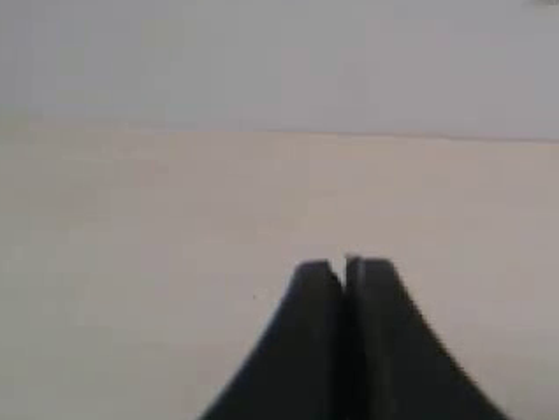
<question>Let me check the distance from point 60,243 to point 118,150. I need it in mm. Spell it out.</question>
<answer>one hundred thirty-four millimetres</answer>
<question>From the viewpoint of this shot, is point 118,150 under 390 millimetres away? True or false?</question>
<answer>false</answer>
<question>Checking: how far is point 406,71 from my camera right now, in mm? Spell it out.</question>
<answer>six hundred fifty-nine millimetres</answer>
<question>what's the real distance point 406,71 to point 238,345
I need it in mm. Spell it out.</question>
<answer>two hundred eighty millimetres</answer>
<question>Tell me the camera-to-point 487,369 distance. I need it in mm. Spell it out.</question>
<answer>four hundred sixty-one millimetres</answer>
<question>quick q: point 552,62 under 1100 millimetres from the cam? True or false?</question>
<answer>true</answer>
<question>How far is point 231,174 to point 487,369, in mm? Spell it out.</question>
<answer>two hundred fifty-nine millimetres</answer>
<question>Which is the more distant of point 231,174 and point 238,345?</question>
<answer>point 231,174</answer>
